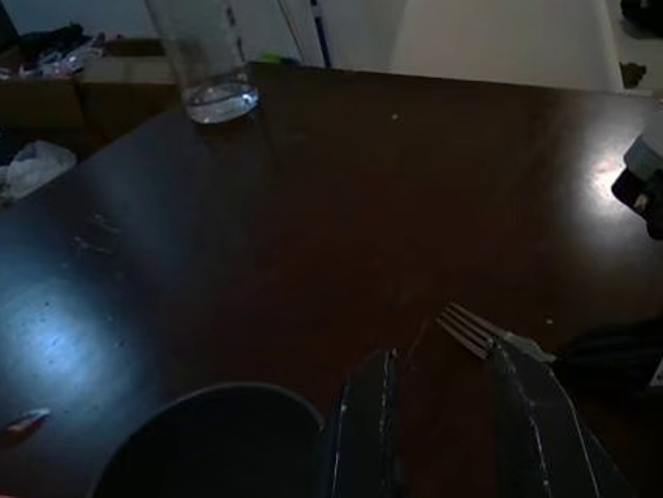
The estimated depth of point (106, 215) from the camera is 58.3 centimetres.
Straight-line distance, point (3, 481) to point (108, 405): 6.5 centimetres.
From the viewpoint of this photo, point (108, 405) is 38.4 centimetres away.
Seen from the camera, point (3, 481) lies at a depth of 35.1 centimetres.
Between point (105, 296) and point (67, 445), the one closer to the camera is point (67, 445).
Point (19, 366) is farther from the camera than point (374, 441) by 35.7 centimetres.
